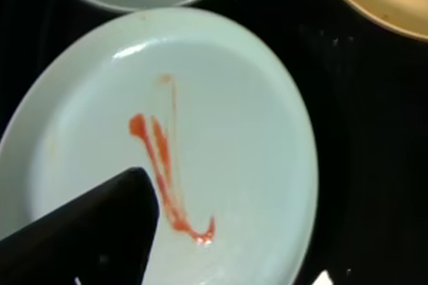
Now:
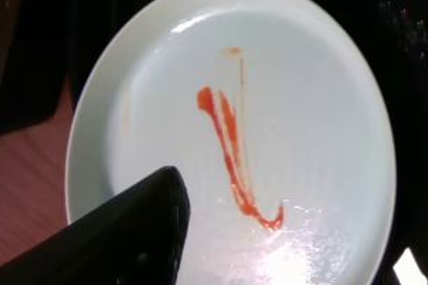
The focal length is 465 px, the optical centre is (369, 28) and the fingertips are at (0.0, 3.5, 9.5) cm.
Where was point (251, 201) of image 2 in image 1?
[183, 218]
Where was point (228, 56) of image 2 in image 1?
[161, 83]
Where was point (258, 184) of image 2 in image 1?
[189, 202]
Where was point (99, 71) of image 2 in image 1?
[27, 103]
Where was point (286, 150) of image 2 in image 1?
[216, 166]
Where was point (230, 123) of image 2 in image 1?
[162, 146]
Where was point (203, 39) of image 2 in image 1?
[136, 69]
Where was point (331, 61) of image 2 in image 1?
[259, 83]
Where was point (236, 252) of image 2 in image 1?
[170, 266]
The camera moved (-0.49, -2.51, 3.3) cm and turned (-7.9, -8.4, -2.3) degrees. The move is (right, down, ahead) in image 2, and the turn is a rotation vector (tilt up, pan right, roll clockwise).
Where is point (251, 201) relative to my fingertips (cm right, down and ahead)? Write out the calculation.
Match in image 1: (183, 218)
Lens distortion: small
Without the rotation = (183, 218) rotated by (7.9, 8.4, 2.3) degrees = (259, 134)
Disparity in y = 134 - 201 = -67 px
Pixels from centre = 134 - 28 = 106 px
Depth = (focal length * move down - pixels from centre * move ahead) / disparity = (465 * (-2.51) - 106 * 3.3) / (-67) = (-1167.15 - 349.8) / (-67) = -1516.95 / (-67) = 22.6 cm
Right of the camera: about -5.8 cm
Down from the camera: about 8.6 cm
Offset = (right, down, depth) - fingertips = (-5.8, 8.6, 22.6) - (0.0, 3.5, 9.5) = (-5.8, 5.1, 13.1) cm
Would the fingertips close on that exact spot? no
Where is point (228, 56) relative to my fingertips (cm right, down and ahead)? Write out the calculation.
Match in image 1: (161, 83)
Lens distortion: small
Without the rotation = (161, 83) rotated by (7.9, 8.4, 2.3) degrees = (239, 11)
Disparity in y = 11 - 56 = -45 px
Pixels from centre = 11 - 28 = -17 px
Depth = (focal length * move down - pixels from centre * move ahead) / disparity = (465 * (-2.51) - (-17) * 3.3) / (-45) = (-1167.15 - (-56.1)) / (-45) = -1111.05 / (-45) = 24.7 cm
Right of the camera = (x - centre x) * depth / focal length = (228 - 369) * 24.7 / 465 = -7.5 cm
Down from the camera = (y - centre y) * depth / focal length = (56 - 28) * 24.7 / 465 = 1.5 cm
Offset = (right, down, depth) - fingertips = (-7.5, 1.5, 24.7) - (0.0, 3.5, 9.5) = (-7.5, -2.0, 15.2) cm
Would the fingertips close on that exact spot? no
